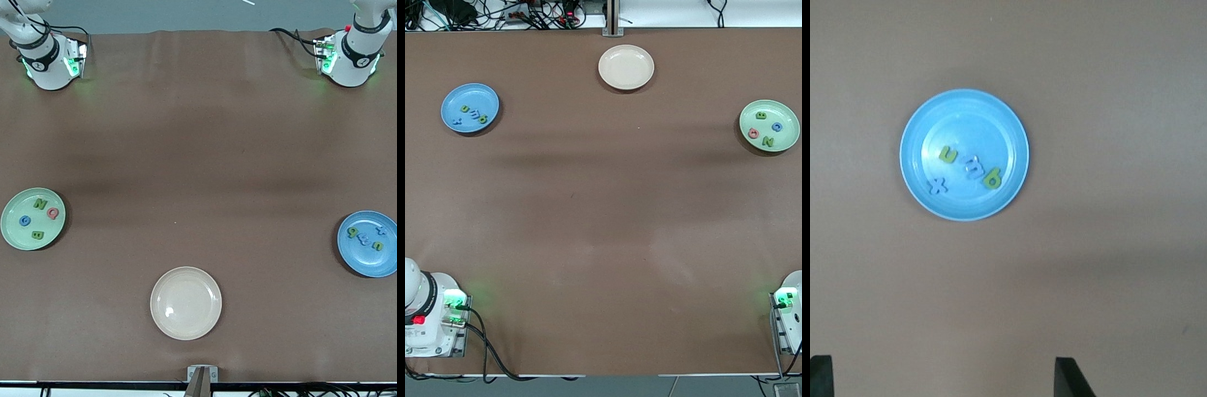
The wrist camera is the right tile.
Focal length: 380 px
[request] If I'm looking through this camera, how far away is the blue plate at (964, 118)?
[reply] 0.586 m
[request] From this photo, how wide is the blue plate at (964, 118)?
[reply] 0.200 m
